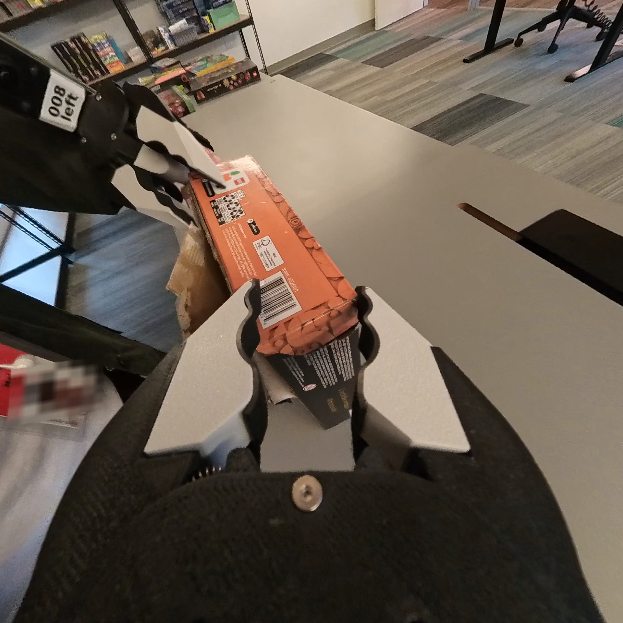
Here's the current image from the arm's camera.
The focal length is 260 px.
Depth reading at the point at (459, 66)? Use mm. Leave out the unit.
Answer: 2627
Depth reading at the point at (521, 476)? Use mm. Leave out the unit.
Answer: 56
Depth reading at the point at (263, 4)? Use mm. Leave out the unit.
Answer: 3234
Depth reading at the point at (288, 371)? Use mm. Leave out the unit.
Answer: 160
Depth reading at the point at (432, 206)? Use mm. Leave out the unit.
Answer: 531
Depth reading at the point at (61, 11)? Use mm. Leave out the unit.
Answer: 2583
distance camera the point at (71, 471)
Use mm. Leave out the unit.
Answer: 252
